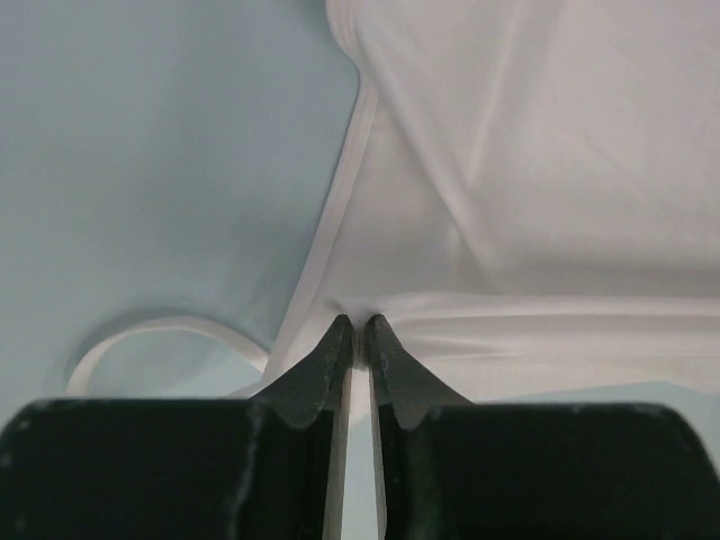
depth at the white cloth at column 540, row 169 (mm): 192
measured distance the loose strap at column 171, row 323 to the surface at column 134, row 27 (mm): 108
range the surface at column 649, row 178 to the white cloth at column 540, row 169 (mm): 59
the loose strap at column 171, row 323 distance to camera (mm): 178
depth of the surface at column 140, row 50 (mm): 147
